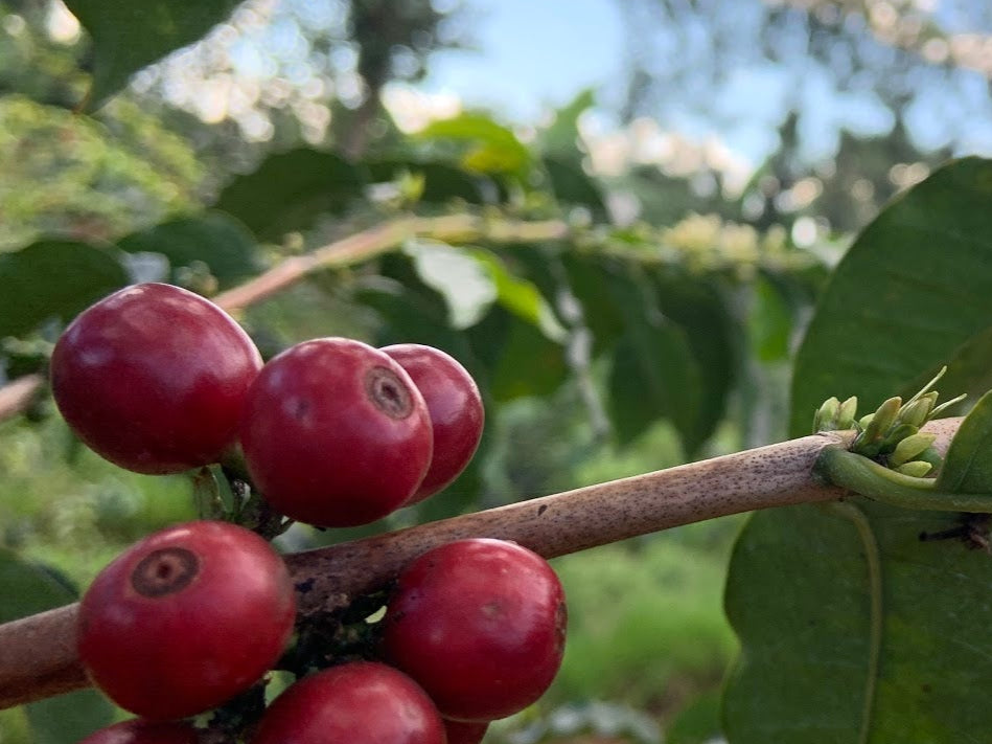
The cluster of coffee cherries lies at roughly ten centimetres from the camera.
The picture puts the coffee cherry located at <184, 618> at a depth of ten centimetres.
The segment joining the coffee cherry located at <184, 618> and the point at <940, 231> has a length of nine centimetres.
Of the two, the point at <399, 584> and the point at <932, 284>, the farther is the point at <932, 284>.
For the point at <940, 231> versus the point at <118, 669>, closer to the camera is the point at <118, 669>.
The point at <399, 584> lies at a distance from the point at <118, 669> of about two centimetres.
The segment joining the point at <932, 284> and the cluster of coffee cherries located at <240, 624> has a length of nine centimetres.
